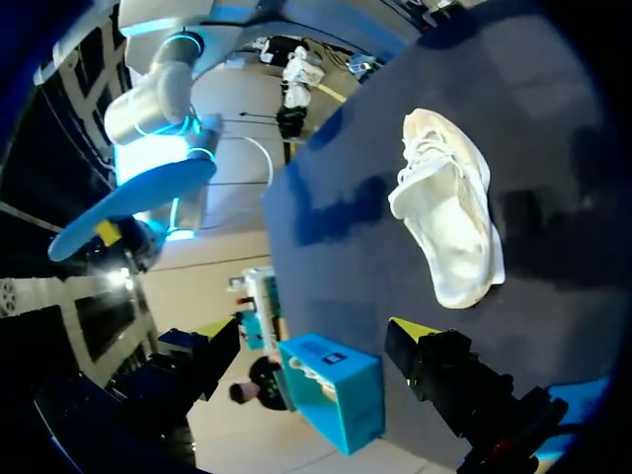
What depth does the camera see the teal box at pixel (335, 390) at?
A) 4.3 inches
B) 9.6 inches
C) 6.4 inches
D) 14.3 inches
D
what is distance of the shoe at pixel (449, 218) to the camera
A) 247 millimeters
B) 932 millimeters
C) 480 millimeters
A
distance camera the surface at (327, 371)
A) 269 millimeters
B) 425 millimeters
B
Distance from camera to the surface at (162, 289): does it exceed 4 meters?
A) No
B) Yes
A
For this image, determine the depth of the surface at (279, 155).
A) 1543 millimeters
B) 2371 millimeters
B
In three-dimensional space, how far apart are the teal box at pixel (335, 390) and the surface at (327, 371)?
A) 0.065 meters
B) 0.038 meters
A
